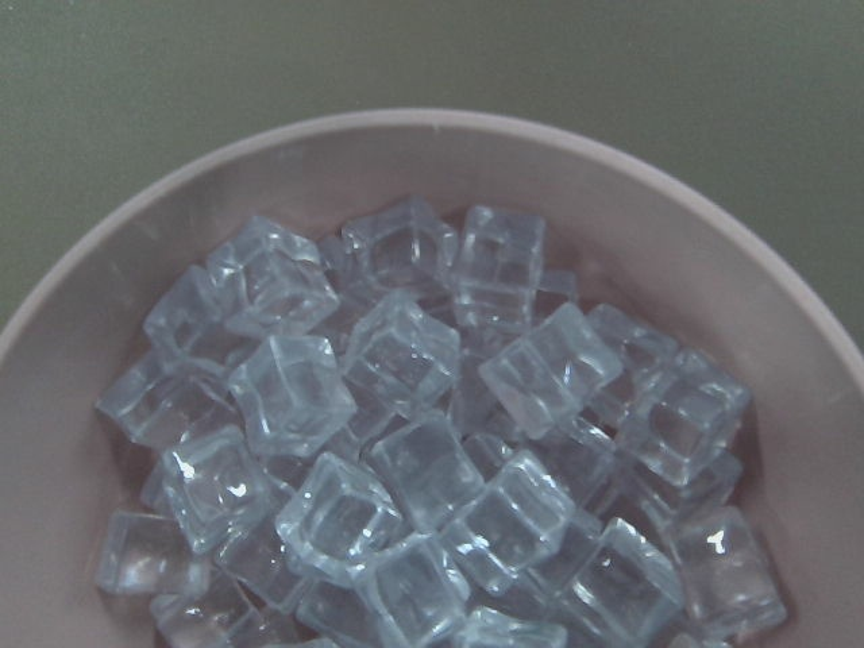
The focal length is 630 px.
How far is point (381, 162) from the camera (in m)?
0.138
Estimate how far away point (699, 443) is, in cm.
15.4
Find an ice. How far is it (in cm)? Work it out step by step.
Location: (289, 390)
Endpoints: (273, 336), (311, 453)
Apparent span = sqrt((311 - 273)**2 + (453 - 336)**2) = 123 px
Actual span ~ 3.1 cm
Depth = focal length * actual span / apparent span = 630 * 3.1 / 123 = 15.9 cm
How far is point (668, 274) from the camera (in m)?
0.143
